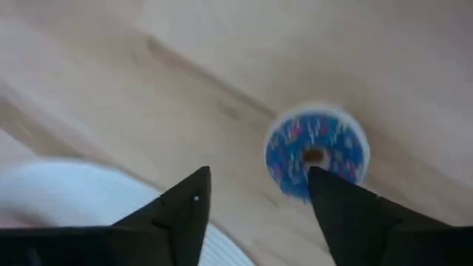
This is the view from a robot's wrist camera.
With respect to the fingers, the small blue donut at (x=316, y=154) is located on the right.
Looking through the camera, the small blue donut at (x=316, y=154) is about 0.11m away.
